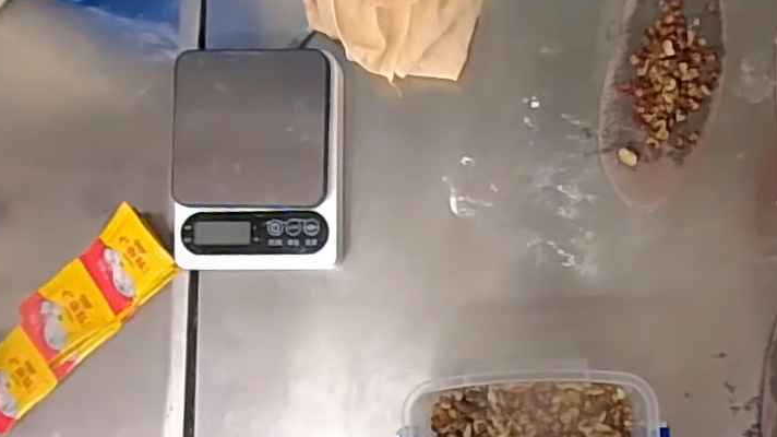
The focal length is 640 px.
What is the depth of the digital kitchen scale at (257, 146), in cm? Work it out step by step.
Opposite edges: (257, 50), (257, 271)
Actual size ≈ 17.9 cm
Apparent size = 271 − 50 = 221 px
Depth = focal length × actual size / apparent size = 640 × 17.9 / 221 = 51.8 cm
